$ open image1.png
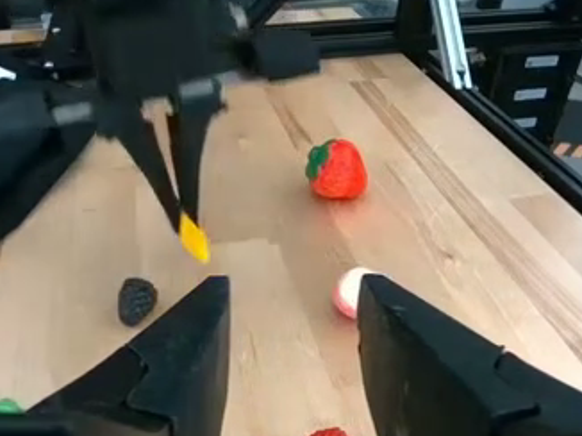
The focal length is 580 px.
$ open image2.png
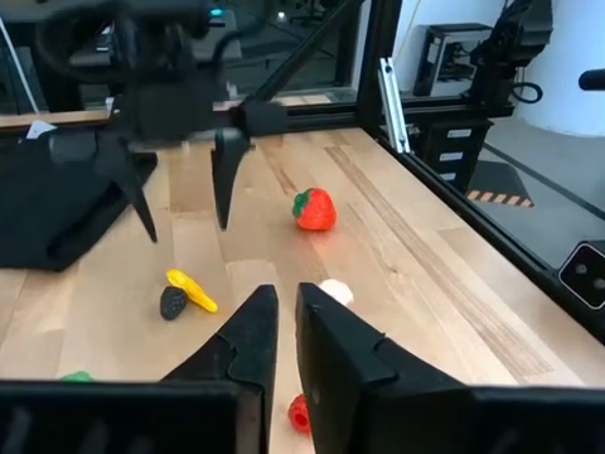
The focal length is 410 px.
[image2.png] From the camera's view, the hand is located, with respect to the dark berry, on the right.
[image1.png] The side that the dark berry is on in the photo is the left.
